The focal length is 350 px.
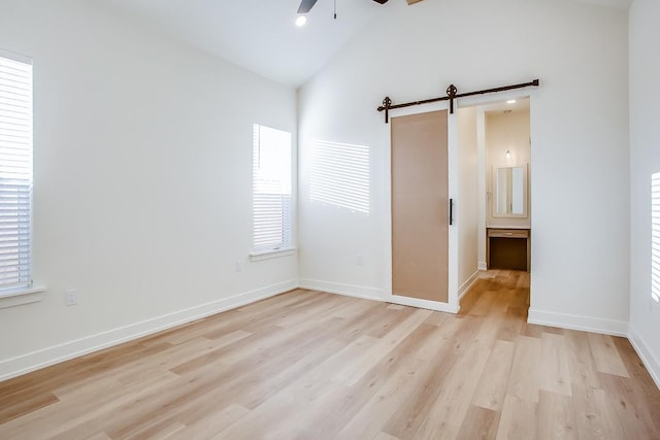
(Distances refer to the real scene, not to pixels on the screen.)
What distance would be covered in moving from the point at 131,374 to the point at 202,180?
1965 millimetres

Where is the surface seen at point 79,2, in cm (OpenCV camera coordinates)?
(-197, -172, 274)

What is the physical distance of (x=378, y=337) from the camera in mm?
3121

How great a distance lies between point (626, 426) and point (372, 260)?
2.86 metres

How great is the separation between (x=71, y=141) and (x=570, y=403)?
3890mm

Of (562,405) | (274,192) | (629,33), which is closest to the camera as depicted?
(562,405)

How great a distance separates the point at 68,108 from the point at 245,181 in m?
1.87

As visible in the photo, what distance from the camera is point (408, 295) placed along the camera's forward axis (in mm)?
4148

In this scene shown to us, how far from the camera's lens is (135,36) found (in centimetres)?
310

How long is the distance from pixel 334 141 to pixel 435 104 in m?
1.38

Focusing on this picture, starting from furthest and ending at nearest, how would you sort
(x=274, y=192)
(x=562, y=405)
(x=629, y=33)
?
(x=274, y=192) → (x=629, y=33) → (x=562, y=405)

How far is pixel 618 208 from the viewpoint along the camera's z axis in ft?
10.0

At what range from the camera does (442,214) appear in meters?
3.93

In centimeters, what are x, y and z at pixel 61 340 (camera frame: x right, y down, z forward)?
(-206, 93, 267)

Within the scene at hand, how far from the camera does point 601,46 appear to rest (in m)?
3.09

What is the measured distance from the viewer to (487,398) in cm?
211

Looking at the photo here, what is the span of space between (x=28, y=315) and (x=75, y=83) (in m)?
1.79

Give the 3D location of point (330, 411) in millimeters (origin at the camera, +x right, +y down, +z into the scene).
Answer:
(3, 1099, 1988)

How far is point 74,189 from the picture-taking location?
274 centimetres

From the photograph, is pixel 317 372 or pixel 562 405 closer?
pixel 562 405

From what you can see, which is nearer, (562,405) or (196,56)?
(562,405)

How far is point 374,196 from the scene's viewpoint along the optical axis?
173 inches
